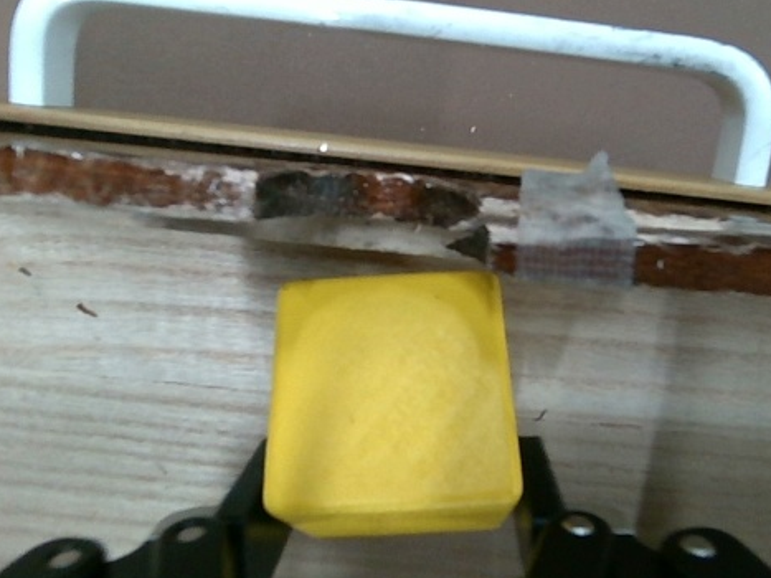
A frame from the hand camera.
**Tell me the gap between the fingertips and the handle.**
Looks like 13.0 cm.

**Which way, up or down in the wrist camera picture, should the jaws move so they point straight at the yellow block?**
Move up in the image.

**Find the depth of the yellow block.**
13.1 cm, roughly.

